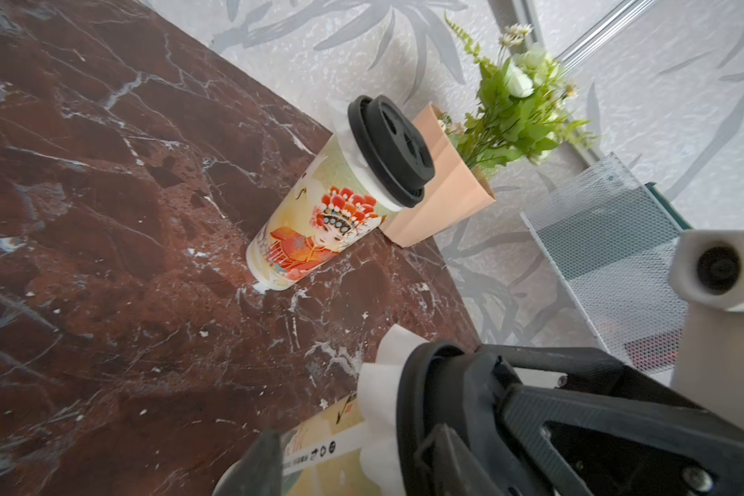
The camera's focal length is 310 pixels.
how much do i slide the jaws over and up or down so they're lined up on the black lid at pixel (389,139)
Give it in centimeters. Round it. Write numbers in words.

Right: two centimetres, then up: seven centimetres

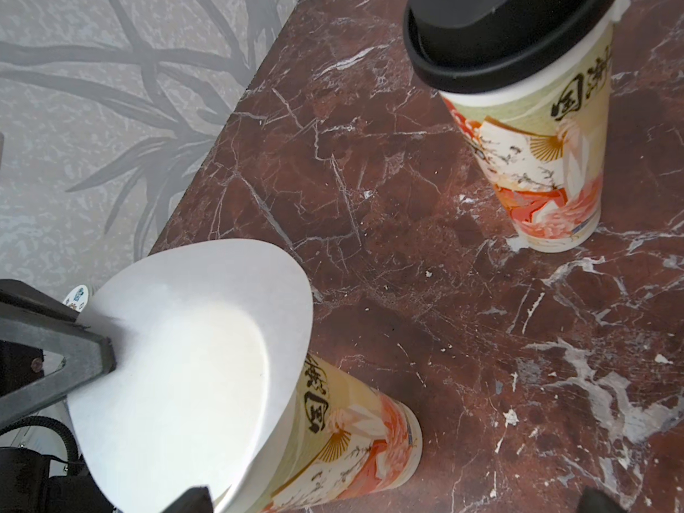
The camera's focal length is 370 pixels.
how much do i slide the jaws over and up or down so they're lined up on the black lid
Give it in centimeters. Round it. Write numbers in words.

Right: four centimetres, then up: eleven centimetres

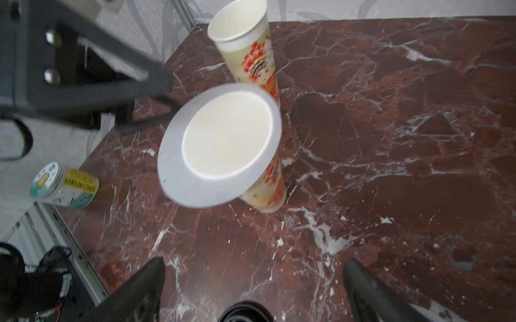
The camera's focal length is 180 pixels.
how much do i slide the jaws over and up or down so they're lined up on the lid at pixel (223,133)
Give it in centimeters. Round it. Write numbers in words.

Left: three centimetres, then up: four centimetres

